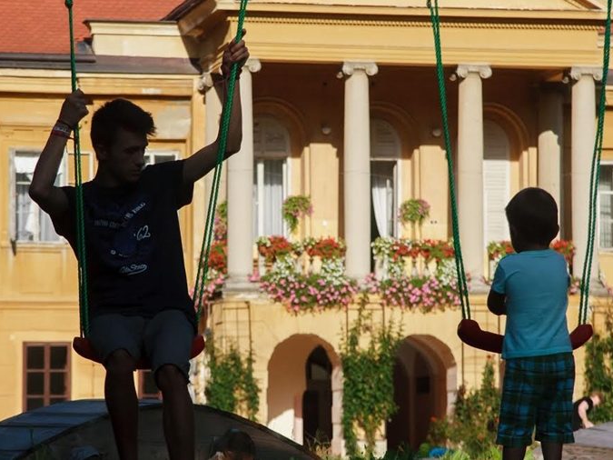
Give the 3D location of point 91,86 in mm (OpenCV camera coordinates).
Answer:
(-3511, -2334, 31163)

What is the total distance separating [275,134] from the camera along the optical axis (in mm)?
31793

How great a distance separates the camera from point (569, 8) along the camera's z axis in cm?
3005

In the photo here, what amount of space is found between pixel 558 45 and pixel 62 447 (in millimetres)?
20689

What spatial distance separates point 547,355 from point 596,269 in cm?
2306

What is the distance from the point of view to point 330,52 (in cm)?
2969

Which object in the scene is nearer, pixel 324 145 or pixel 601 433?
pixel 601 433

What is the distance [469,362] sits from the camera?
29.4m

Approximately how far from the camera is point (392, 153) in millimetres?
32176

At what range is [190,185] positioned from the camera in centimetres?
783

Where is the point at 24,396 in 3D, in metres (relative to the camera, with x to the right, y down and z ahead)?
(-4.53, 2.68, 30.74)

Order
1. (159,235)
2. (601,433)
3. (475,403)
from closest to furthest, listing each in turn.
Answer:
(159,235)
(601,433)
(475,403)

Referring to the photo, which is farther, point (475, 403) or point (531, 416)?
point (475, 403)

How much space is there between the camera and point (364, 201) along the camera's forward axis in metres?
29.6

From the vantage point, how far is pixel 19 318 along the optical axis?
31.3 metres

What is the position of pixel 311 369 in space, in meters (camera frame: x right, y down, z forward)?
(0.09, 2.36, 32.44)

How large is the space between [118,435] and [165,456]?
3.59 meters

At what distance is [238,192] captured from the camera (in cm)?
2924

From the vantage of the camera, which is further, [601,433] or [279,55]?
[279,55]

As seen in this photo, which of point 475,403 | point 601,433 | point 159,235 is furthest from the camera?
point 475,403

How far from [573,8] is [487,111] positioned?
2.87 meters

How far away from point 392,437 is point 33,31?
9393mm

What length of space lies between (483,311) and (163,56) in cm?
686
